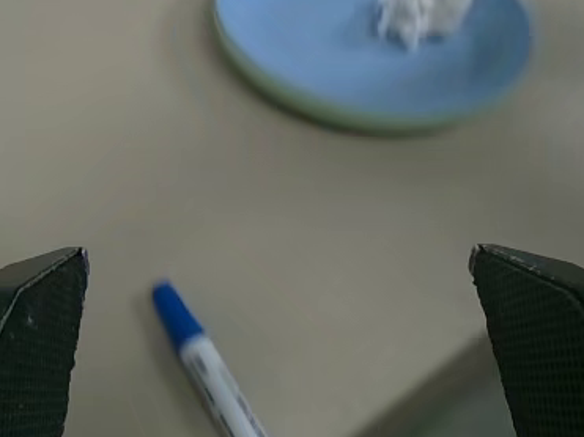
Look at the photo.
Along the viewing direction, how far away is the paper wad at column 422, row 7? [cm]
39.4 centimetres
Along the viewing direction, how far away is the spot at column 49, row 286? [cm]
8.3 centimetres
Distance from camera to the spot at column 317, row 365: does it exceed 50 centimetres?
no
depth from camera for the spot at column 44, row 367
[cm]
7.9 centimetres
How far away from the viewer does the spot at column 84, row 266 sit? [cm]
10.2 centimetres
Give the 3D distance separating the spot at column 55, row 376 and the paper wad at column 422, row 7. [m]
0.365 metres
